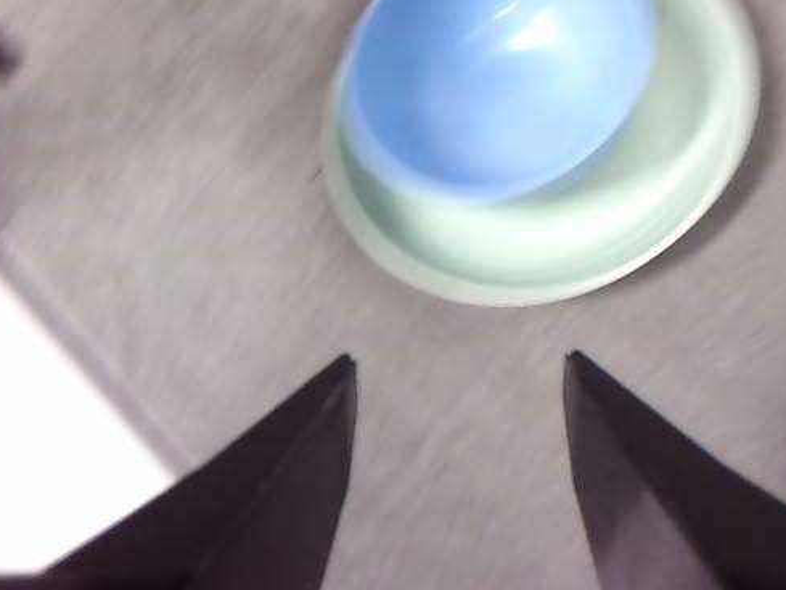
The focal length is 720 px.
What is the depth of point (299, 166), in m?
0.39
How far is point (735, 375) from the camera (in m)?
0.29
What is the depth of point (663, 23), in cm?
35.4
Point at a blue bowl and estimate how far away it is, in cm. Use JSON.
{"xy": [499, 60], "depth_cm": 36.8}
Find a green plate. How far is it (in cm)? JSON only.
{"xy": [563, 241], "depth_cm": 32.9}
